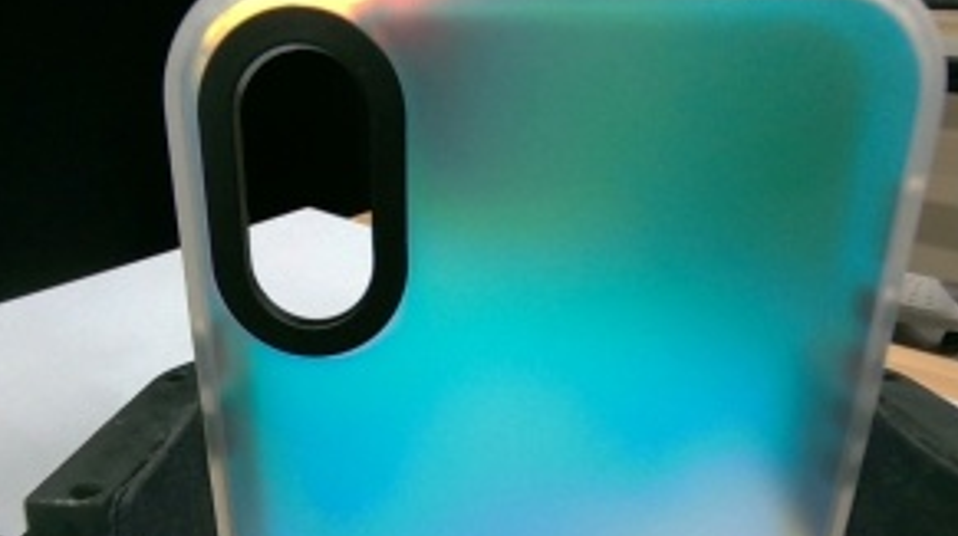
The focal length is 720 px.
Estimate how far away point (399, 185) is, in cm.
6.8
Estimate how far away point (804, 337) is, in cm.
7.3
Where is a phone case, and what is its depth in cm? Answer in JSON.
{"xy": [534, 478], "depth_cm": 8.0}
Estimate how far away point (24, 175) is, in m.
1.16
